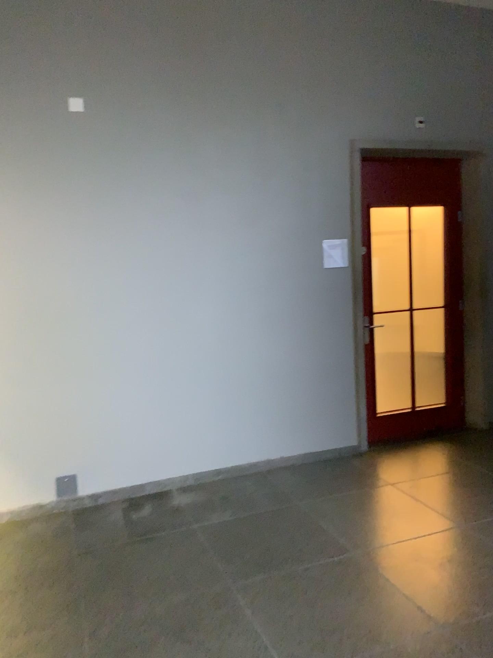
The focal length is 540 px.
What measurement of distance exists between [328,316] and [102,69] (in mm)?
2357

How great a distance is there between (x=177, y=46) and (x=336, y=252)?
1.85 m

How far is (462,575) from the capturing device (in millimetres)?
2586

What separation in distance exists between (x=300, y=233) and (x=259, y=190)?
455mm

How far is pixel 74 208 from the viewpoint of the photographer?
3.53 m

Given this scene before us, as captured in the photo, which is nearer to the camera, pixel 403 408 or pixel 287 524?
pixel 287 524

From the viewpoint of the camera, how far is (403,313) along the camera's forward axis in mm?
4688

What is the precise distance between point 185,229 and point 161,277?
38 cm

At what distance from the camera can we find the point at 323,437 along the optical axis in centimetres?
431

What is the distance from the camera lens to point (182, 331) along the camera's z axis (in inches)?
152

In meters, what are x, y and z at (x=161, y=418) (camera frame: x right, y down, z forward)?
(-0.59, 0.69, 3.84)

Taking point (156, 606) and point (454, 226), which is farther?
point (454, 226)

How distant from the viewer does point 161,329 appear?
3797 millimetres

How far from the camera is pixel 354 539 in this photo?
117 inches

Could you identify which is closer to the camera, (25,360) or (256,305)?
(25,360)

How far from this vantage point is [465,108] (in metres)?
4.52

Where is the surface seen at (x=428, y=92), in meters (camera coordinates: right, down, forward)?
(1.49, -1.86, 4.41)

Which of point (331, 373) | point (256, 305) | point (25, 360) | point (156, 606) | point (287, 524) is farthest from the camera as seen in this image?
point (331, 373)

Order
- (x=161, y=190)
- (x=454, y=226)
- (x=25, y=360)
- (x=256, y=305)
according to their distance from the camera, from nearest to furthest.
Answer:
(x=25, y=360)
(x=161, y=190)
(x=256, y=305)
(x=454, y=226)

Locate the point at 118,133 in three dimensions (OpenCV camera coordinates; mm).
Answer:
(-844, -1247, 3600)

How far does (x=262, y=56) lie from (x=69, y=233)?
1.88 metres

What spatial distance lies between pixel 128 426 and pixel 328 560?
65.1 inches

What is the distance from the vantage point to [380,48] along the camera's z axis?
4234mm
